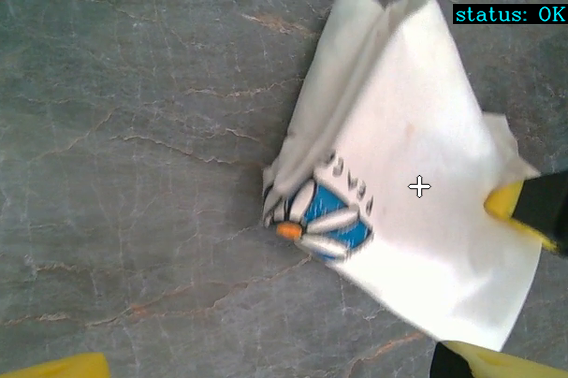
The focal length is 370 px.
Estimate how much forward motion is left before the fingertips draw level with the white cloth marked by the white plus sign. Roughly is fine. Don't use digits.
one hundred eighty-two millimetres
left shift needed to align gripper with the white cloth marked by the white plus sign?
no
